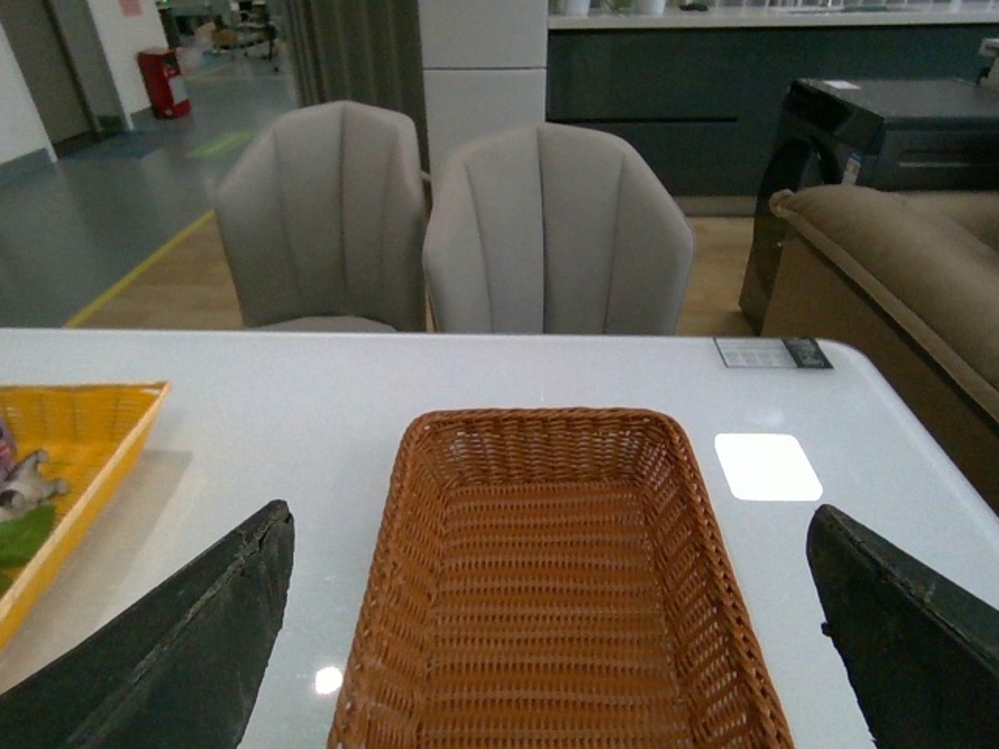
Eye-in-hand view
Q1. Quick one: fingertip distance to the brown basket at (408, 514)? Use a full sentence.
A1. The gap from the gripper tips to the brown basket is around 0.388 meters.

